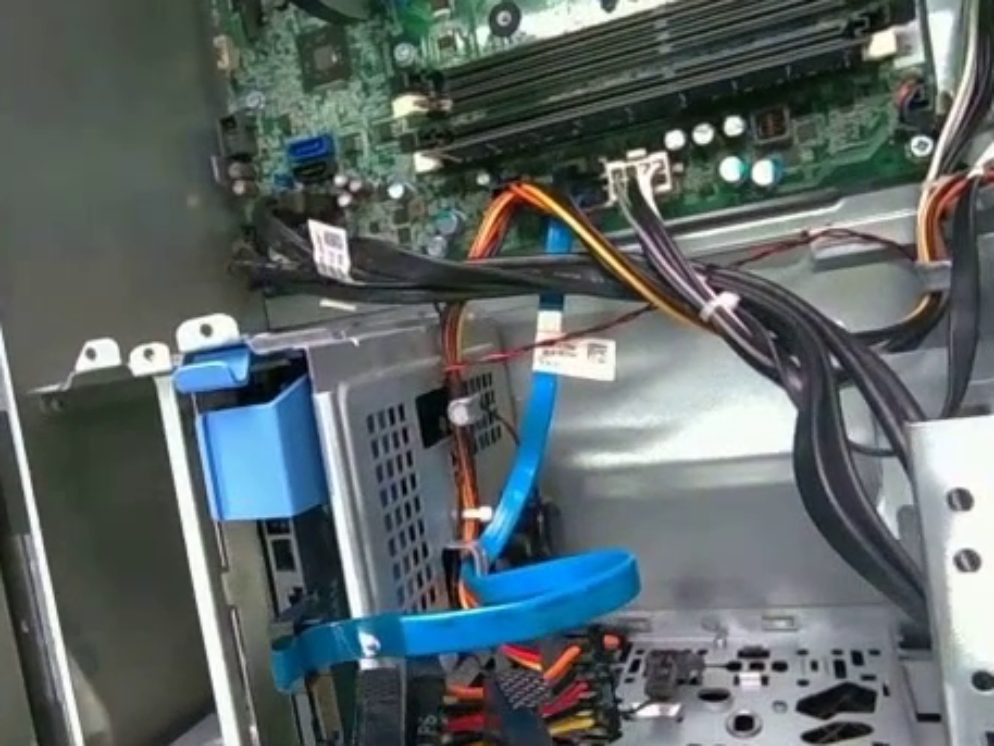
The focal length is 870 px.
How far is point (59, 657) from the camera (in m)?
0.219
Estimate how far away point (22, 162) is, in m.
0.236
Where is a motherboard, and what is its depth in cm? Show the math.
Position in the image: (451, 18)
Edges: (216, 50), (925, 50)
Size in pixels = 925 − 216 = 709 px
Physical size ≈ 24.9 cm
Distance from the camera = focal length × physical size ÷ size in pixels = 870 × 24.9 ÷ 709 = 30.6 cm
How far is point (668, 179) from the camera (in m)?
0.266
